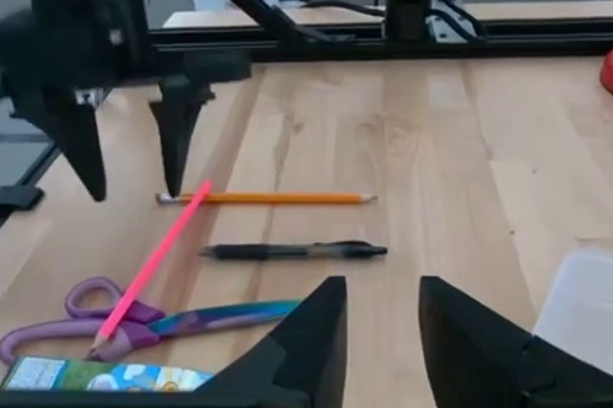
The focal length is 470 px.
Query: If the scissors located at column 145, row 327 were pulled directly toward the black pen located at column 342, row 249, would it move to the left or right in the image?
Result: right
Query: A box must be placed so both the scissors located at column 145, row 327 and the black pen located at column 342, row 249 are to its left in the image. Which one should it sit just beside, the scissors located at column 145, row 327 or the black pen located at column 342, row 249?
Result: the black pen
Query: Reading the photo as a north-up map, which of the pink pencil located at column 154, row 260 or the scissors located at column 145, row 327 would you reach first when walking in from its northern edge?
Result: the pink pencil
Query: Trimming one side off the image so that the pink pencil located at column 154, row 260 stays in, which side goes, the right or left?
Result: right
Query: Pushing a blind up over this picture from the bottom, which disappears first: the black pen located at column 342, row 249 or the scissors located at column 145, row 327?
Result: the scissors
